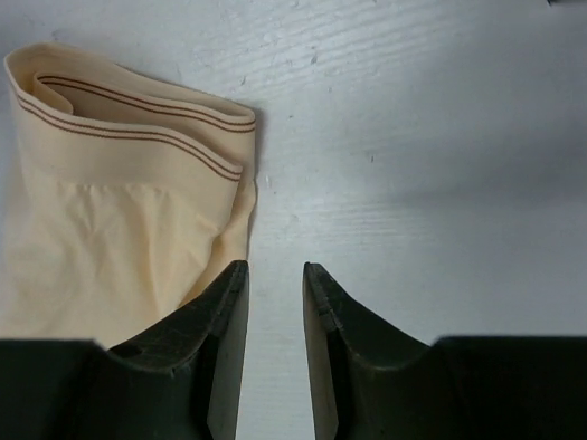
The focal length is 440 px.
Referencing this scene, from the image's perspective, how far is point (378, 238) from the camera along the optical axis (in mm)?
215

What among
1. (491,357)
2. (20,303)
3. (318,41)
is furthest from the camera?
(20,303)

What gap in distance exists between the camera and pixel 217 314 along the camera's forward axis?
0.096m

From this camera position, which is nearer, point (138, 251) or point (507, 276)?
point (507, 276)

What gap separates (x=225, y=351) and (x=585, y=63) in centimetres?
16.9

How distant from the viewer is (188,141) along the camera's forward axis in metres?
0.210

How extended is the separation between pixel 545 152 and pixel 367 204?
0.251ft

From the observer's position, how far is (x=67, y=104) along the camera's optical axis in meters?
0.215

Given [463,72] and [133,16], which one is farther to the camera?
[133,16]

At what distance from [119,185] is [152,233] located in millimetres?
39

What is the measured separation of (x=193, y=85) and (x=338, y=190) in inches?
3.53

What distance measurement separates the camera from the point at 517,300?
205mm

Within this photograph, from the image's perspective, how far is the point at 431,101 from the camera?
0.613 ft

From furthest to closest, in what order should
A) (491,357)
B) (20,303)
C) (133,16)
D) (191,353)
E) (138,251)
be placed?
(20,303)
(138,251)
(133,16)
(191,353)
(491,357)

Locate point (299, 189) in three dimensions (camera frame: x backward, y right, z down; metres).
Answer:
(-0.219, 0.003, -0.015)

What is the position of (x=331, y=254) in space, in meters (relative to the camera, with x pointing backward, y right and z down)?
(-0.226, 0.019, 0.017)

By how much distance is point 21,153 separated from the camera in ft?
0.689

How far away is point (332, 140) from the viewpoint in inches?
8.09

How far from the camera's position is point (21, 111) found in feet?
0.630

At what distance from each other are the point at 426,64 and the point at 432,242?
80mm

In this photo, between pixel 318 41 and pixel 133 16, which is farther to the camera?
pixel 133 16

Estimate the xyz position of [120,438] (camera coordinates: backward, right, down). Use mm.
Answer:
(-41, -16, 21)

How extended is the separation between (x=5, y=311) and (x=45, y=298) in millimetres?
61
